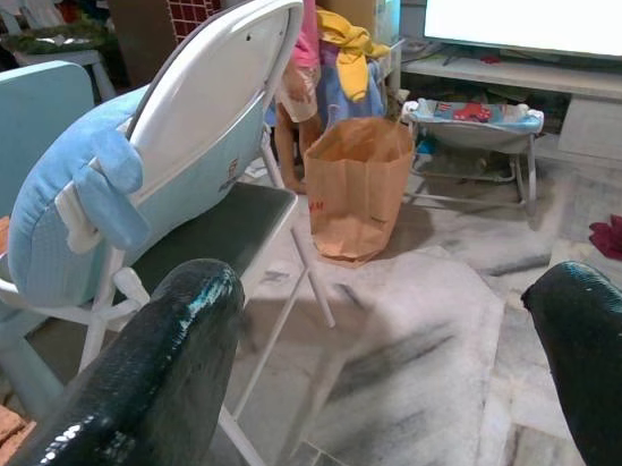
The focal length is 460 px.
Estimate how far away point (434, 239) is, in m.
1.43
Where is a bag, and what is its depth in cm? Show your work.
Location: (356, 181)
Opposite edges: (334, 260), (368, 116)
Apparent size = sqrt((368 - 334)^2 + (260 - 116)^2) = 148 px
Real size ≈ 41.6 cm
Distance = focal length * real size / apparent size = 460 * 41.6 / 148 = 129.3 cm
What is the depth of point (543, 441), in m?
0.92
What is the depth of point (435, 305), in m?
1.21
